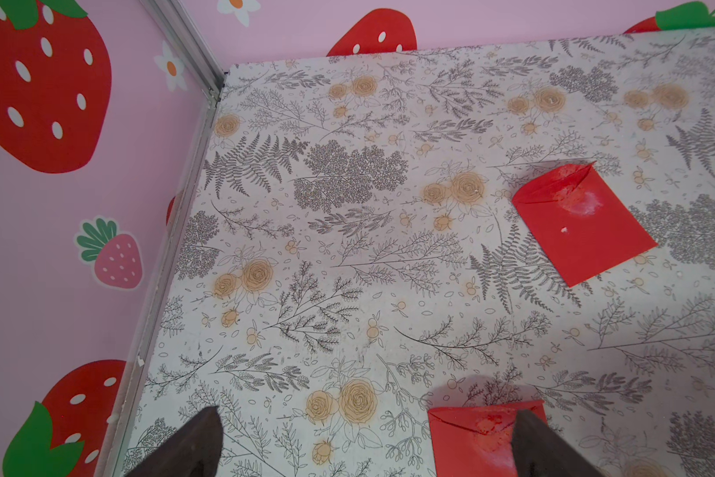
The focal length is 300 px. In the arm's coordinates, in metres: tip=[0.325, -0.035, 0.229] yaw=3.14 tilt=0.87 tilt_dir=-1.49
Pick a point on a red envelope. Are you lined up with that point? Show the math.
Red envelope: pixel (588, 233)
Going straight down, the gripper lands at: (396, 394)
Offset right in the image ≈ 0.211 m
Offset up in the image ≈ 0.146 m
Image right, in the arm's axes = (cos(yaw), sin(yaw)) = (cos(3.14), sin(3.14)) = (-1.000, 0.002)
Image up, in the arm's axes = (-sin(yaw), cos(yaw)) = (-0.002, -1.000)
Move = offset right × image right + offset up × image up = 0.211 × (-1.000, 0.002) + 0.146 × (-0.002, -1.000) = (-0.211, -0.146) m
Target = tip + move = (0.325, -0.035) + (-0.211, -0.146) = (0.114, -0.181) m
Length of the move = √((-0.211)² + (-0.146)²) = 0.257 m
Lined up (within 0.02 m)? 0.257 ≥ 0.02, so no
